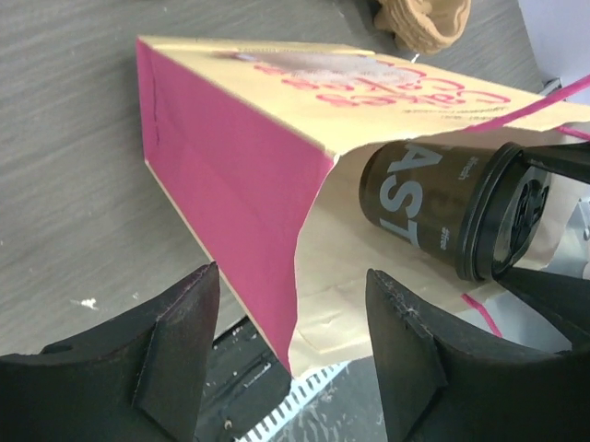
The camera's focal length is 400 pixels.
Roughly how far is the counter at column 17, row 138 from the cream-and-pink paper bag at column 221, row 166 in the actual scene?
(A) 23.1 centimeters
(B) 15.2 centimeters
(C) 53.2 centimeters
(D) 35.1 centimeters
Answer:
(A)
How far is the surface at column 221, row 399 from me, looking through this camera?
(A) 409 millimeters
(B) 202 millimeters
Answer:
(A)
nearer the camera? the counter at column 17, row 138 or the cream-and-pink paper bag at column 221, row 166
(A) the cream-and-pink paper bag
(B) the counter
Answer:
(A)
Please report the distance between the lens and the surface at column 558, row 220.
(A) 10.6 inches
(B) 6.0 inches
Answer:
(A)
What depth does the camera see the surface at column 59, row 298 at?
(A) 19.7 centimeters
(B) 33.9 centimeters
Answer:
(B)
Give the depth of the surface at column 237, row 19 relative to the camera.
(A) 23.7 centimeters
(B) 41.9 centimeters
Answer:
(B)
